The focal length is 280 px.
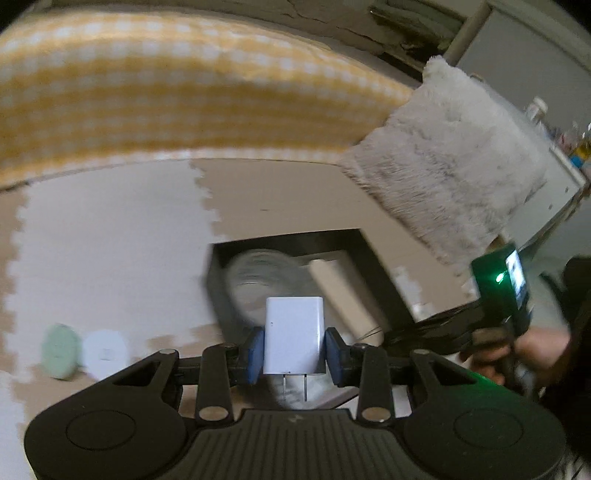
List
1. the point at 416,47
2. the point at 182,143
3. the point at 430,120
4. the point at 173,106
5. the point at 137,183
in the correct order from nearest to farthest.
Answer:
the point at 173,106 → the point at 137,183 → the point at 182,143 → the point at 430,120 → the point at 416,47

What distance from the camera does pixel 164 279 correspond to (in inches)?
10.95

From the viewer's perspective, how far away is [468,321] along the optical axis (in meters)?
0.20

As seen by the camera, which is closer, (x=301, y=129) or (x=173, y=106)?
(x=173, y=106)

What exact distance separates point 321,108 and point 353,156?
0.536ft

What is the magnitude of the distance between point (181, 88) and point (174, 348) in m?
0.31

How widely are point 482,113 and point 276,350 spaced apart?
567mm

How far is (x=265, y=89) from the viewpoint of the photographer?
334mm

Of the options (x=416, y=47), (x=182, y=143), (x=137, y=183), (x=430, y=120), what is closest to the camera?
(x=137, y=183)

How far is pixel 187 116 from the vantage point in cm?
33.1

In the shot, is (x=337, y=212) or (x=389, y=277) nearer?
(x=389, y=277)

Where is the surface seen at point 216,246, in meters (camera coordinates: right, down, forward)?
(-0.072, -0.020, 0.247)

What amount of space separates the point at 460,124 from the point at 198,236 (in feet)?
1.64

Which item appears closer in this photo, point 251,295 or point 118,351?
point 118,351

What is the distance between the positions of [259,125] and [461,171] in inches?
14.67

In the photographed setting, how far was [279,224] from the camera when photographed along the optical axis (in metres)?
0.40

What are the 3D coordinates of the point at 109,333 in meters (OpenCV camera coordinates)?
(-0.169, 0.060, 0.205)

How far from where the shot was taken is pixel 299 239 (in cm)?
30.8

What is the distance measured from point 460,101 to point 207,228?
1.701 ft

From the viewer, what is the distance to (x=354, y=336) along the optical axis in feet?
1.04

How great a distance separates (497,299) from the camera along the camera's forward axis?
17.4cm

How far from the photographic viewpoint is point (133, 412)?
0.05 metres

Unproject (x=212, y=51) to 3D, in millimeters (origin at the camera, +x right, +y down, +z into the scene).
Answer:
(-101, -270, 252)
